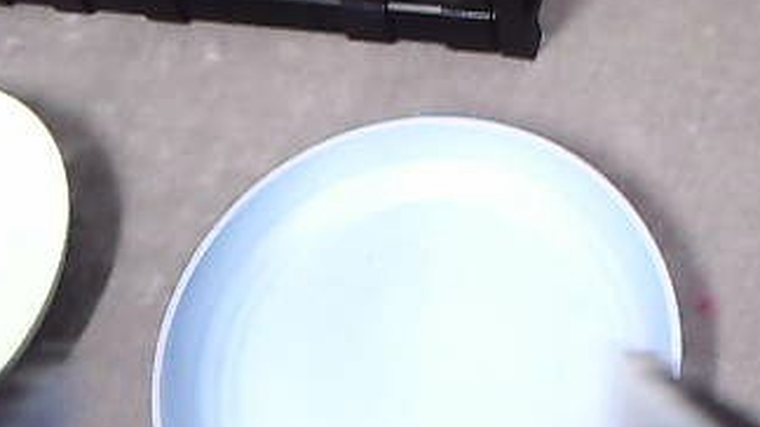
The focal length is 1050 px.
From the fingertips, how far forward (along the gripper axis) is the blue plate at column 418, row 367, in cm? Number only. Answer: 24.0
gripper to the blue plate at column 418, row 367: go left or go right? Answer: right
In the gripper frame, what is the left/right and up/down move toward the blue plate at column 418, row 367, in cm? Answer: right 2.2 / down 14.8
